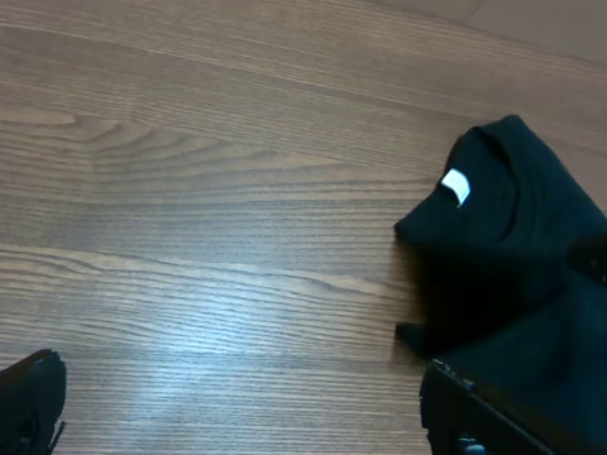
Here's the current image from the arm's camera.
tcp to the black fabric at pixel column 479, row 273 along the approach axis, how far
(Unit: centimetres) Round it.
about 28 centimetres
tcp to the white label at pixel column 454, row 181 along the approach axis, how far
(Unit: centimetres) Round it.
about 35 centimetres
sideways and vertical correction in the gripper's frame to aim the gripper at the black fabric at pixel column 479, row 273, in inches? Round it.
right by 9 inches; down by 6 inches
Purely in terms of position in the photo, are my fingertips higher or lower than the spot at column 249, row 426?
higher
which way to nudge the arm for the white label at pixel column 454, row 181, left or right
right
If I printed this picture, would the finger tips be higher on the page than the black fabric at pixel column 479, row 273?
no
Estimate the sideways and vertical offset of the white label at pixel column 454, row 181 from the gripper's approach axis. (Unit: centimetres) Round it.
right by 22 centimetres; down by 8 centimetres
